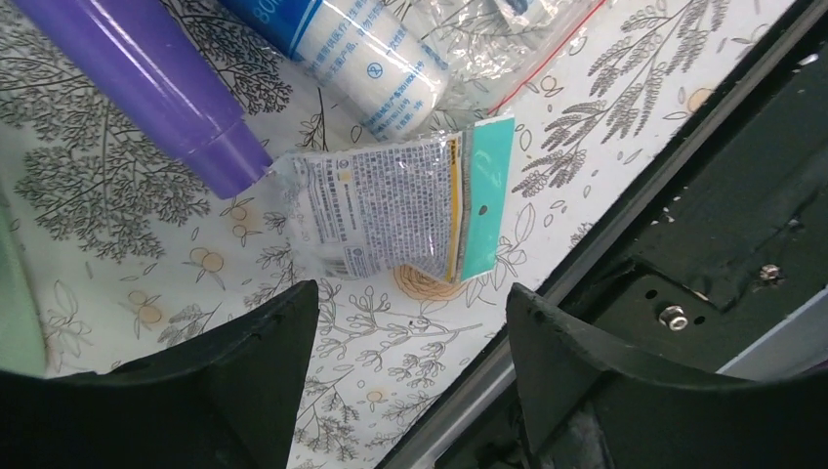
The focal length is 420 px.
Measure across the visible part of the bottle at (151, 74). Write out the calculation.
Real size ≈ 3.0 cm
Endpoints: (119, 107), (186, 39)
Size in the image = √((186 − 119)² + (107 − 39)²) = 95 px
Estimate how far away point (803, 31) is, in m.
0.16
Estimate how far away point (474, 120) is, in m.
0.17
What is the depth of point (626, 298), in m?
0.22
